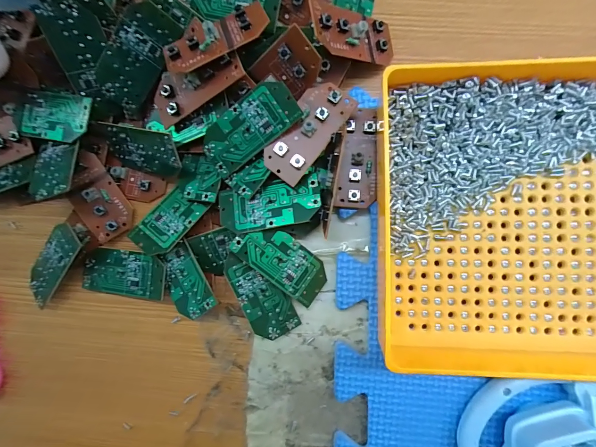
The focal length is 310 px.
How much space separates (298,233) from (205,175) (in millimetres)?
68

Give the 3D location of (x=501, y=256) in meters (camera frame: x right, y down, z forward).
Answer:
(0.110, 0.018, 0.171)

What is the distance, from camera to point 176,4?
7.14 inches

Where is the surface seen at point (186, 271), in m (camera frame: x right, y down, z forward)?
(-0.069, 0.030, 0.195)

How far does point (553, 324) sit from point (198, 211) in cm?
20.9

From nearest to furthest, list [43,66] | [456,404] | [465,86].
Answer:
[465,86]
[456,404]
[43,66]

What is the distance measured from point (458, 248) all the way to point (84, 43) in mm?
244

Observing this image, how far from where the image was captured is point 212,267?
202mm

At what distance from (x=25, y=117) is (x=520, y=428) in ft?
1.132

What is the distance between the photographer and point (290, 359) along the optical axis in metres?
0.200

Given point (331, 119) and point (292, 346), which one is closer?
point (331, 119)

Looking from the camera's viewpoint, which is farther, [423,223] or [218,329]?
[218,329]

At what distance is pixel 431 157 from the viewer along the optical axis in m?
0.169

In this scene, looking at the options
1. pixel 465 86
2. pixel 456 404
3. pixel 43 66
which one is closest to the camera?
pixel 465 86

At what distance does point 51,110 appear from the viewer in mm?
199

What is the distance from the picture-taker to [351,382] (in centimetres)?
18.8

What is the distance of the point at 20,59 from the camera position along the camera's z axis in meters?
0.209

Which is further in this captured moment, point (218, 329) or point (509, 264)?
point (218, 329)

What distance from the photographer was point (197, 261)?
19.4 cm

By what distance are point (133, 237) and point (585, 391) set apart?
0.857 ft

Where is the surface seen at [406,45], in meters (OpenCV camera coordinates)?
(0.069, -0.113, 0.200)

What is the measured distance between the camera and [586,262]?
16.6 cm
